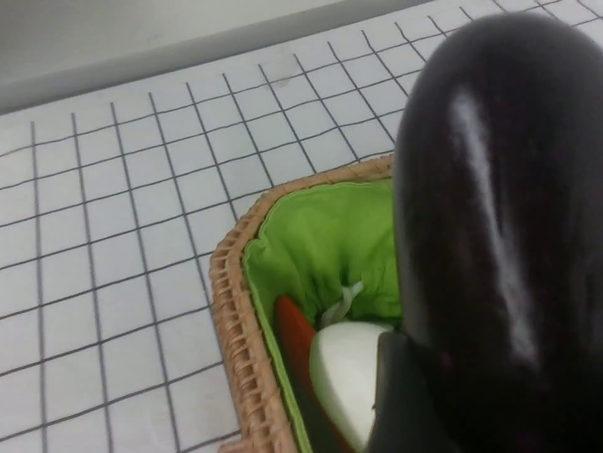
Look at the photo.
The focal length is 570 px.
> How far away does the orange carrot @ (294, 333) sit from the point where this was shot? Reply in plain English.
Looking through the camera, the orange carrot @ (294, 333) is about 0.315 m away.
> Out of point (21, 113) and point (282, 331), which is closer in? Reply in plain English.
Of point (21, 113) and point (282, 331), the camera is closer to point (282, 331).
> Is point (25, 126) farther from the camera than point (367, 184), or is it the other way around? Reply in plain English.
Of the two, point (25, 126) and point (367, 184), the farther is point (25, 126).
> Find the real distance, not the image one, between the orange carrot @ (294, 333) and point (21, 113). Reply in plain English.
The estimated distance from point (21, 113) to the orange carrot @ (294, 333) is 0.480 m.
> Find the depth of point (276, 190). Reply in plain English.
The estimated depth of point (276, 190) from the camera is 0.328 m.
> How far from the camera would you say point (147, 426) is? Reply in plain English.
The distance from the camera to point (147, 426) is 0.370 m.
